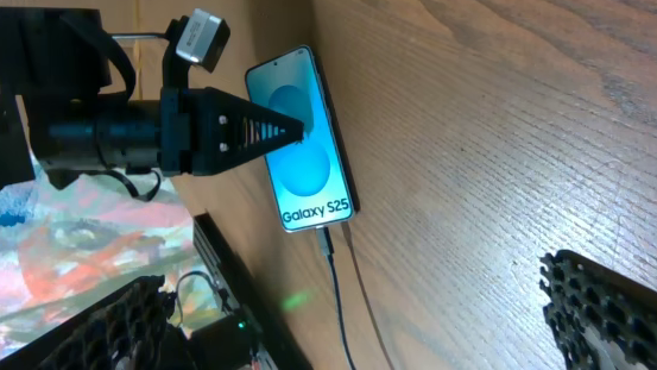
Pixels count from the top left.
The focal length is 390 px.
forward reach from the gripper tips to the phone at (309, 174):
8.4in
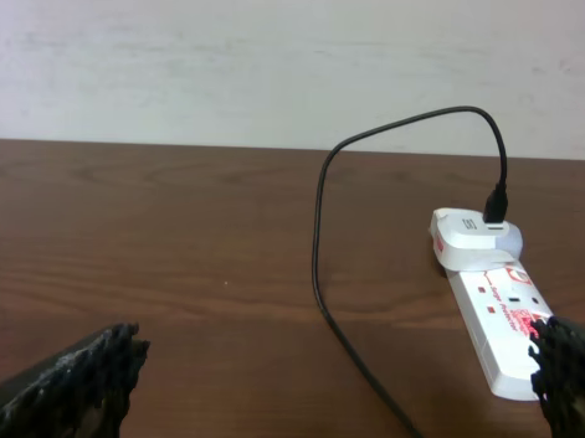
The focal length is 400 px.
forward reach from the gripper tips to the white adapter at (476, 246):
8.7in
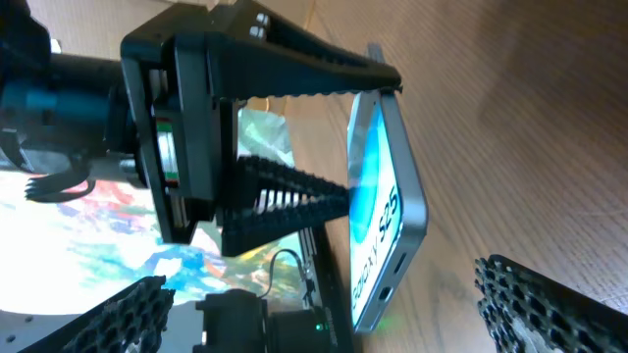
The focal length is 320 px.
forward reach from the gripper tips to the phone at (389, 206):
0.4in
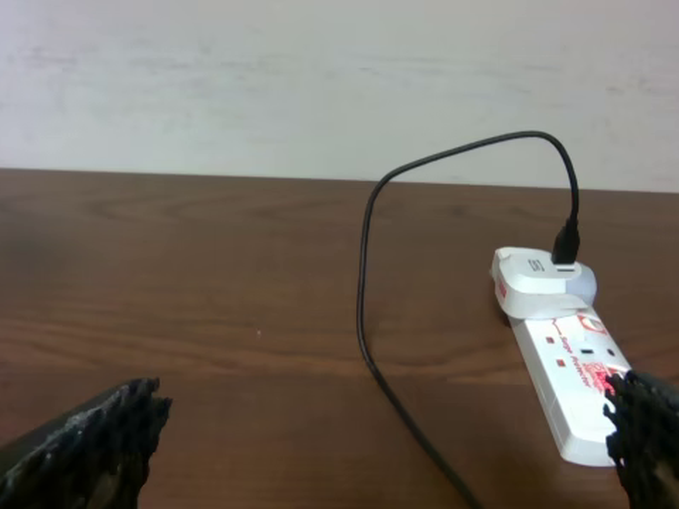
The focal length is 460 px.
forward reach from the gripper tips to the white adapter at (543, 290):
8.7in
